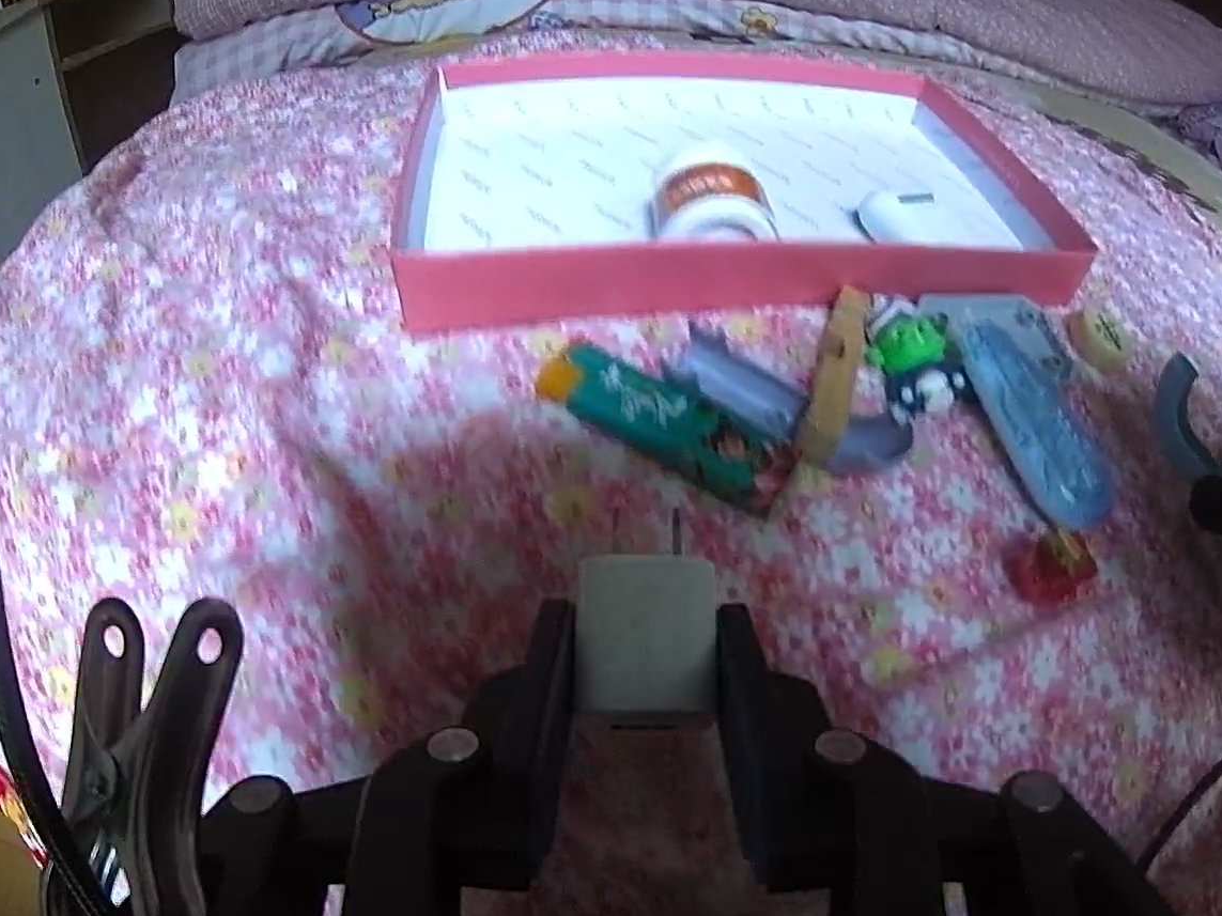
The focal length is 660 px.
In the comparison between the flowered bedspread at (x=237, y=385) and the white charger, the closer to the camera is the white charger.
